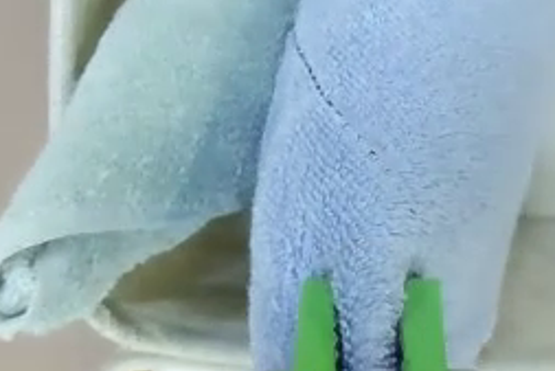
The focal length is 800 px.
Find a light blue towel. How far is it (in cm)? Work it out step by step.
Location: (431, 31)
Edge pixels: (270, 116), (526, 183)
Size in the image = √((526 − 270)² + (183 − 116)²) = 265 px
Real size ≈ 5.6 cm
Distance from the camera = focal length × real size ÷ size in the image = 800 × 5.6 ÷ 265 = 16.9 cm
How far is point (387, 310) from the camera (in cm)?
14.0
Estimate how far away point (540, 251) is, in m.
0.328
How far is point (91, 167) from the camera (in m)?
0.169
